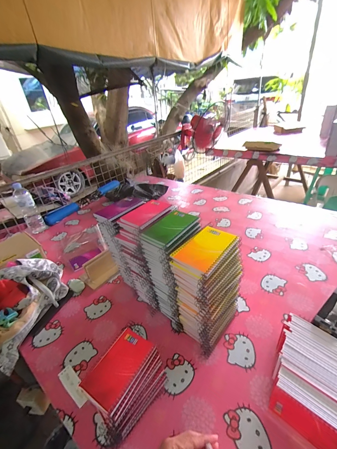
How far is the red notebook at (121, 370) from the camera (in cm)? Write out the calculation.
Endpoints: (137, 334), (92, 403)
True size ≈ 16.3 cm
Size in the image = sqrt((137 - 92)^2 + (403 - 334)^2) = 82 px
Focal length ≈ 220 px
Depth = focal length * true size / size in the image = 220 * 16.3 / 82 = 43.7 cm
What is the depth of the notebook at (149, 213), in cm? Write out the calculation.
Endpoints: (123, 227), (167, 203)
True size ≈ 14.3 cm
Size in the image = sqrt((167 - 123)^2 + (227 - 203)^2) = 50 px
Depth = focal length * true size / size in the image = 220 * 14.3 / 50 = 62.9 cm
